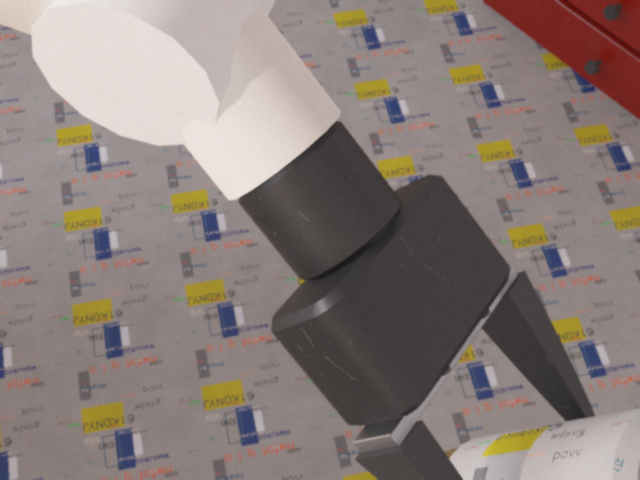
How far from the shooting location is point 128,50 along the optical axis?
1.094ft

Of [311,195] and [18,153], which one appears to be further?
[18,153]

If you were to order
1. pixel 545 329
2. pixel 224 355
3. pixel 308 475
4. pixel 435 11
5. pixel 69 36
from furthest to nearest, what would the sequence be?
pixel 435 11, pixel 224 355, pixel 308 475, pixel 545 329, pixel 69 36

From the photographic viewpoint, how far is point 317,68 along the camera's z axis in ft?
6.157

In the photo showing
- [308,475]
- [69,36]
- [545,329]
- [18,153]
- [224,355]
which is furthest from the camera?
[18,153]

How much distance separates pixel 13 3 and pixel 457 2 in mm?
1726

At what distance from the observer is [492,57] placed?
1.895 meters

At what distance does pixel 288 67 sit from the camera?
0.359m

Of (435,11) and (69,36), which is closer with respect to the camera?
(69,36)

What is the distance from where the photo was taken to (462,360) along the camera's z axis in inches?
61.49

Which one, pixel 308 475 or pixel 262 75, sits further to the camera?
pixel 308 475

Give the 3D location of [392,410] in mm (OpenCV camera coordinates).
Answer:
(26, 61, 359)

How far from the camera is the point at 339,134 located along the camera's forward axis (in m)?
0.367

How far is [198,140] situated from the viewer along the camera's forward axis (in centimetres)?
36.0

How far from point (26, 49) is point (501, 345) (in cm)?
164.2

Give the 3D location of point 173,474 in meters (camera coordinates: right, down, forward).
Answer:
(-0.212, 0.340, 1.461)

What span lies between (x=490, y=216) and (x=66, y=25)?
1.422 m

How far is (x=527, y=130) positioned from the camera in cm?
180.4

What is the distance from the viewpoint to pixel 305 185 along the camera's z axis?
0.358 meters

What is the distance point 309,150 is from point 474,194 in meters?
1.397

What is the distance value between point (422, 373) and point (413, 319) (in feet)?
0.065

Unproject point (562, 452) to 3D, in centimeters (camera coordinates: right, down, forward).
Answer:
(9.3, 8.1, 38.4)

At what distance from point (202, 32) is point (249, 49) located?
2.4 centimetres
